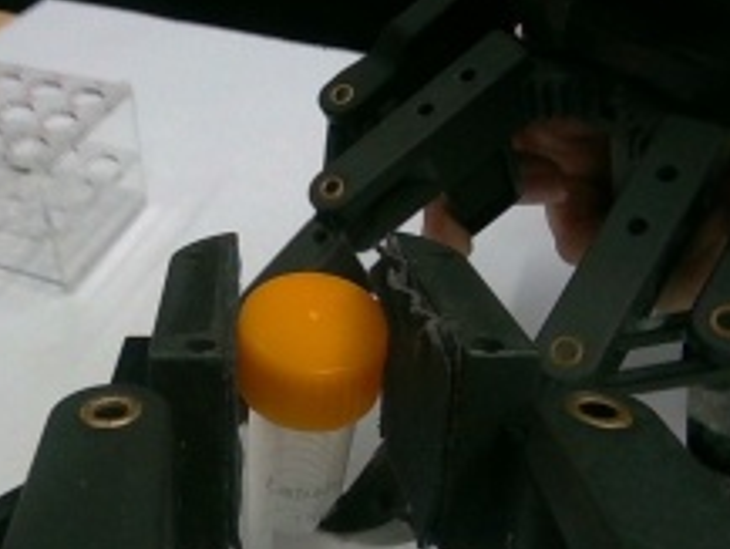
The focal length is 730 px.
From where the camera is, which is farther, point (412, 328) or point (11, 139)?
point (11, 139)

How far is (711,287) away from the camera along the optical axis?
0.407ft

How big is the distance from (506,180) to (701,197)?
0.062 meters

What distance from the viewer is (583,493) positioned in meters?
0.063

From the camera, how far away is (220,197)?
0.397m

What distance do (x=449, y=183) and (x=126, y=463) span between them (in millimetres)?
118

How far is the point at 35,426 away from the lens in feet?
0.901

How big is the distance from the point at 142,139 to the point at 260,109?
8.1 cm

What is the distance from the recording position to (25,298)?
0.326 m

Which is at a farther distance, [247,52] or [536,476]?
[247,52]

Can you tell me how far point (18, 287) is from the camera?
33.0 cm

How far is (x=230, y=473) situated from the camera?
0.078 meters

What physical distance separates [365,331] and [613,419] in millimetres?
30

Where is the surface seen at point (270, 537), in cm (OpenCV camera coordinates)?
(-1.5, 4.2, 11.6)

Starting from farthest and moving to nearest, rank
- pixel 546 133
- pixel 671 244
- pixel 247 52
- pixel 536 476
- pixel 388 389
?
pixel 247 52
pixel 546 133
pixel 671 244
pixel 388 389
pixel 536 476

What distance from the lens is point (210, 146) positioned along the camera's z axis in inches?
17.08

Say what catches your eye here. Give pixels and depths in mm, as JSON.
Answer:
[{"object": "white tube", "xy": [294, 540], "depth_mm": 117}]

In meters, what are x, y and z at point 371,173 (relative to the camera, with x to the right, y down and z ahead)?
(0.001, -0.021, 0.151)
